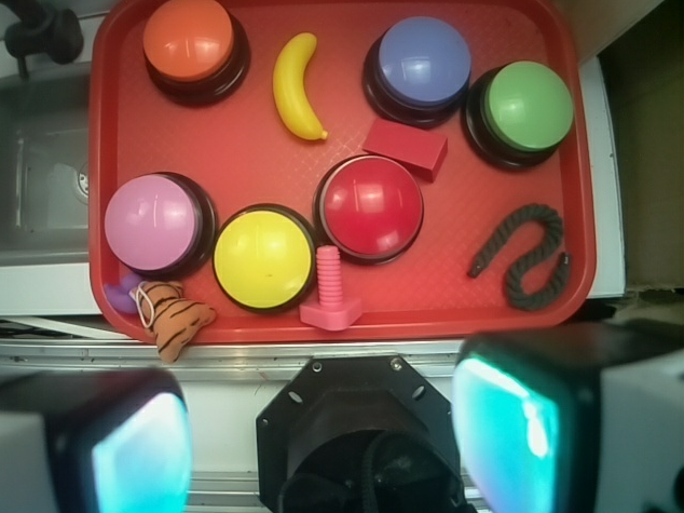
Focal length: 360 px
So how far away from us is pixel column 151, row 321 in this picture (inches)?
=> Close to 9.9 in.
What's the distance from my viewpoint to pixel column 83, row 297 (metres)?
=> Close to 0.277 m.
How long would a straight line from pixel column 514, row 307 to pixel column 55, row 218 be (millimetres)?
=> approx 395 mm
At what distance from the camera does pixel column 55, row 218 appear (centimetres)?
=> Depth: 28.1 cm.
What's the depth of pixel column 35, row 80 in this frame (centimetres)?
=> It's about 28.6 cm away.
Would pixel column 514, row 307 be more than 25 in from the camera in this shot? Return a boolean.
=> false
